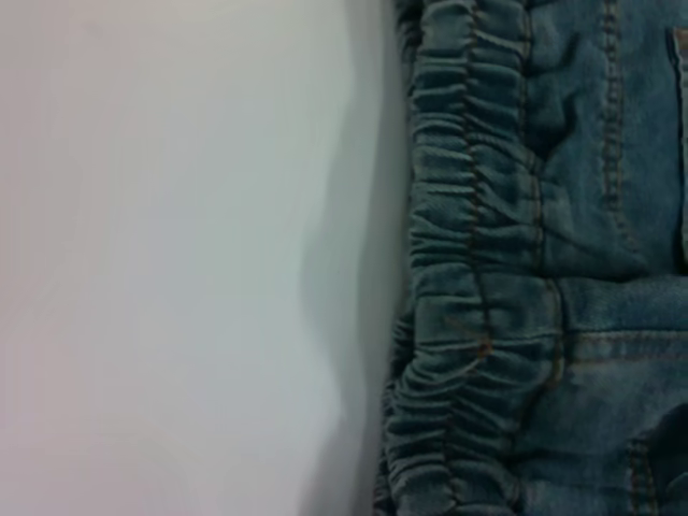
Input: Say the depth of the surface at (166,190). Use cm.
Output: 18.0
Input: I'm checking: the surface at (544,237) further than 10 centimetres from the camera?
Output: Yes.
Input: please estimate depth for the surface at (679,391)
Use cm.
Output: 22.4
Input: What distance separates the surface at (563,341) from the camera (cm)?
Output: 19.8
Input: Estimate the camera's range to the surface at (149,130). Use cm.
Output: 18.0
Input: Guess how far the surface at (346,104) is from the lens. Use cm.
Output: 20.8
